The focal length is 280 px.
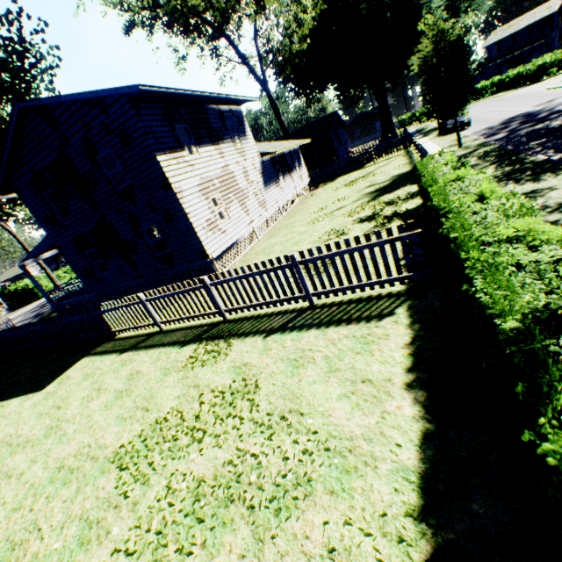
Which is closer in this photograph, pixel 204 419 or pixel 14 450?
pixel 204 419

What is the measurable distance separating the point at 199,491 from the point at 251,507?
1.02 meters

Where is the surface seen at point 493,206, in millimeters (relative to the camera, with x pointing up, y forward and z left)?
(1204, 4559, -3455)

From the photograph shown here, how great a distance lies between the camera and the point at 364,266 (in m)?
6.98

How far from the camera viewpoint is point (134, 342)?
10.7 meters

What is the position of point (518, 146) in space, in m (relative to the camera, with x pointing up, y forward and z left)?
(6.75, 14.08, -11.90)

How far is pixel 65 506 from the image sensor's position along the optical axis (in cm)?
503

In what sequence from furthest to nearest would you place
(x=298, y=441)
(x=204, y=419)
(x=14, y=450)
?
(x=14, y=450)
(x=204, y=419)
(x=298, y=441)

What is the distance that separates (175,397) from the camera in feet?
21.8

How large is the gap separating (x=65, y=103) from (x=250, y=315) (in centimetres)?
1229

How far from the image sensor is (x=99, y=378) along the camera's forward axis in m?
9.19

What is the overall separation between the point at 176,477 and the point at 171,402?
207 cm

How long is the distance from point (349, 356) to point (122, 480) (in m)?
4.71

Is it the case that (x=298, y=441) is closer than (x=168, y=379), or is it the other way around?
(x=298, y=441)

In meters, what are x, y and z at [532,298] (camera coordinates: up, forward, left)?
(-0.17, 2.83, -2.53)

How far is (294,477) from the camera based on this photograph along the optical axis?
12.8 ft

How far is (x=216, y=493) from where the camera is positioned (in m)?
4.14

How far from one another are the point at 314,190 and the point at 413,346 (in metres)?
25.3

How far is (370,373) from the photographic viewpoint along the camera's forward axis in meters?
4.99

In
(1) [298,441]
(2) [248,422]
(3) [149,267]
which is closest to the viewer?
(1) [298,441]

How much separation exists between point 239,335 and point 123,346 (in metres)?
5.74

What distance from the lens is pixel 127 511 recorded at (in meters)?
4.44
